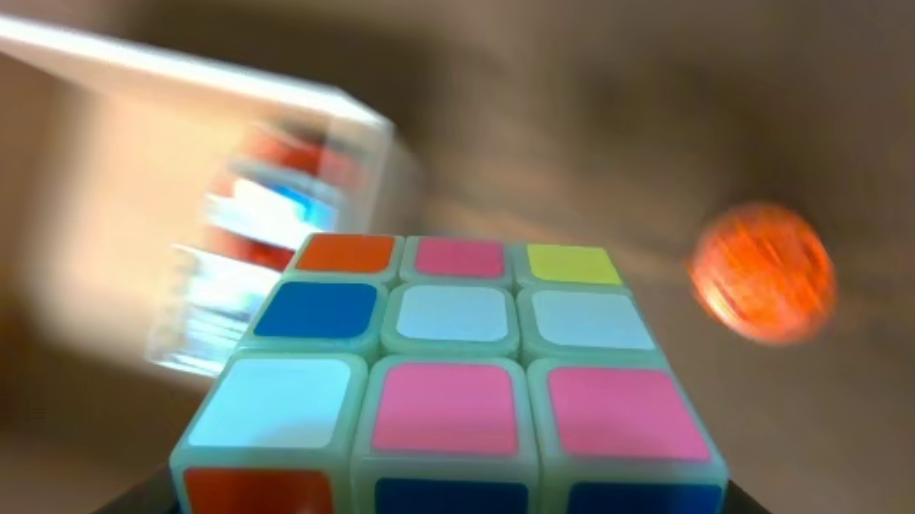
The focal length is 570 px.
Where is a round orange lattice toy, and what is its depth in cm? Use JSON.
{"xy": [761, 270], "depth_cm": 23.6}
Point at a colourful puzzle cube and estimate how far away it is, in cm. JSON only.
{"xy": [632, 465], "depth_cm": 5.9}
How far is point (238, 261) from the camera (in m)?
0.21
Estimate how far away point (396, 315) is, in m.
0.08
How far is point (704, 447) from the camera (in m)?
0.06
